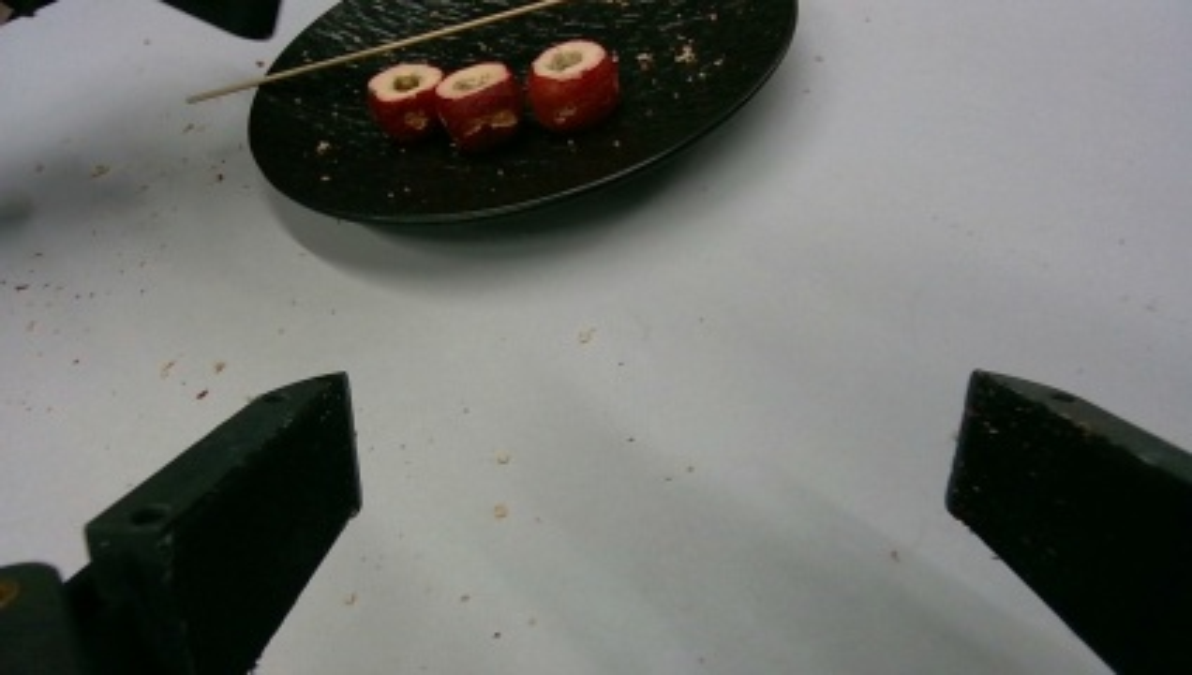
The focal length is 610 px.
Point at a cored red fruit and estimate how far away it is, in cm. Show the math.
Pixel: (572, 91)
Edges: (529, 85), (617, 85)
Apparent size = 617 - 529 = 88 px
Actual size: about 2.8 cm
Distance from the camera = focal length * actual size / apparent size = 610 * 2.8 / 88 = 19.4 cm
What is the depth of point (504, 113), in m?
0.200
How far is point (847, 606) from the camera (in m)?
0.116
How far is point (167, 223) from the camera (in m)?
0.239
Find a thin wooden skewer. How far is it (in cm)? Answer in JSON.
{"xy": [352, 54], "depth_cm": 25.9}
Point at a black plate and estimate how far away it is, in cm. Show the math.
Pixel: (701, 49)
Edges: (272, 181), (787, 40)
Apparent size = sqrt((787 - 272)^2 + (181 - 40)^2) = 534 px
Actual size: about 17.4 cm
Distance from the camera = focal length * actual size / apparent size = 610 * 17.4 / 534 = 19.9 cm
